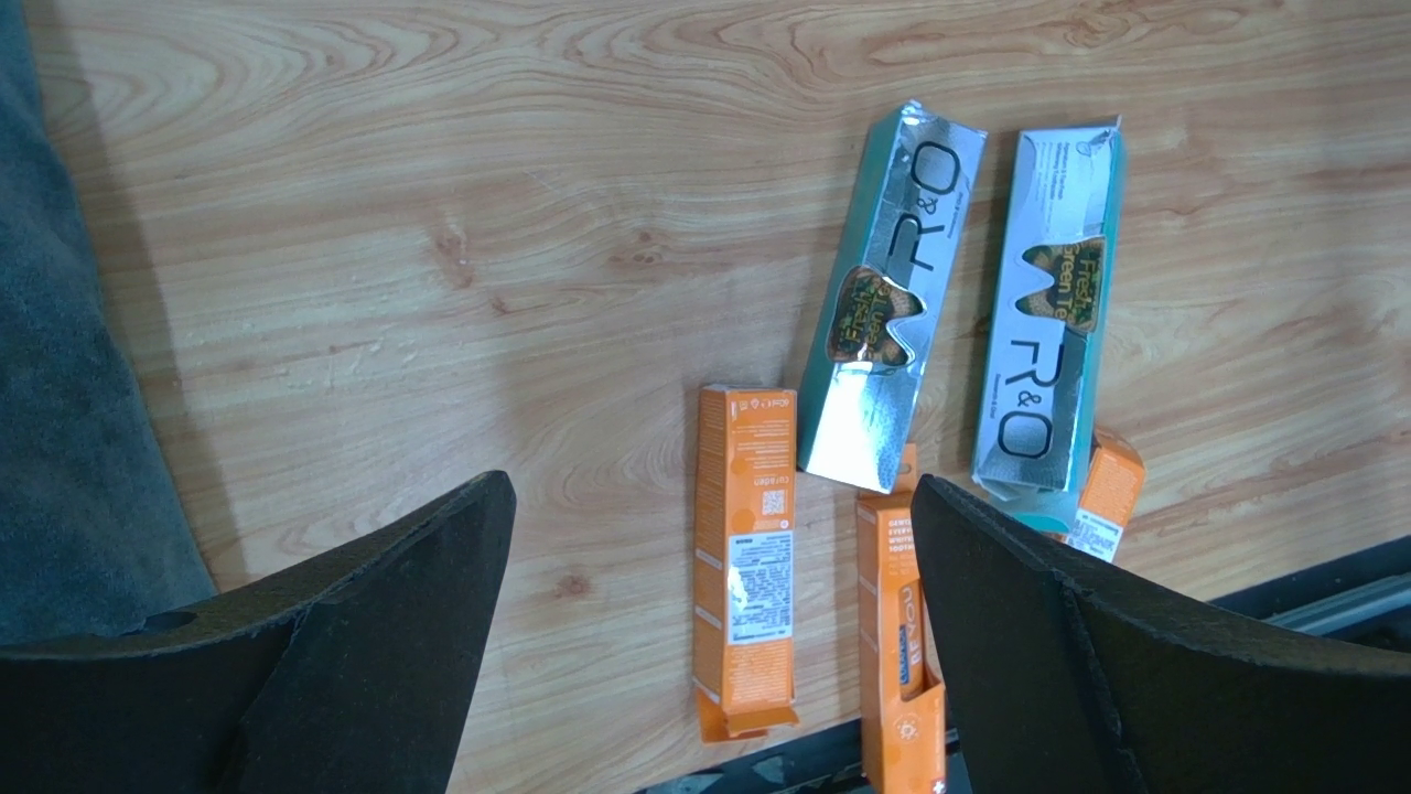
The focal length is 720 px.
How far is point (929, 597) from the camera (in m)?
0.14
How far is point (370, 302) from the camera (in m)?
0.33
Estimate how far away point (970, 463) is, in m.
0.38
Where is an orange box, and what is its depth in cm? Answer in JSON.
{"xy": [742, 674], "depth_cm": 34.7}
